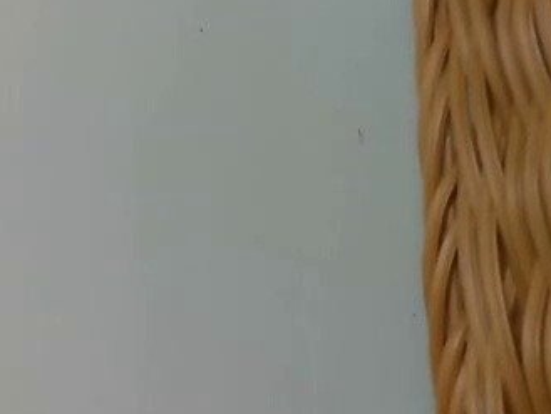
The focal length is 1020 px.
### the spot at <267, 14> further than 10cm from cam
yes

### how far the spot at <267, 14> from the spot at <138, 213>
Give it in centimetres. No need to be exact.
approximately 7cm

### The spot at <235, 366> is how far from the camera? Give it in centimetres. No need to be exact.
approximately 27cm

